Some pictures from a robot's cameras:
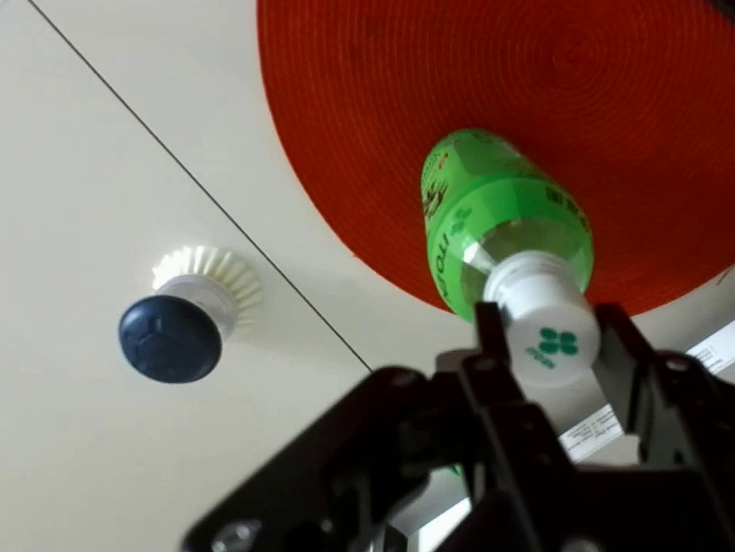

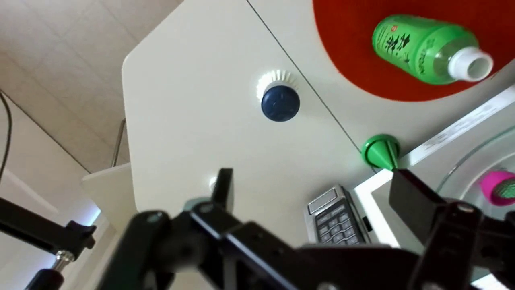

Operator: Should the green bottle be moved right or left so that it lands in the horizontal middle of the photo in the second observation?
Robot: left
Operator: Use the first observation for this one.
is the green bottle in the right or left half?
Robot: right
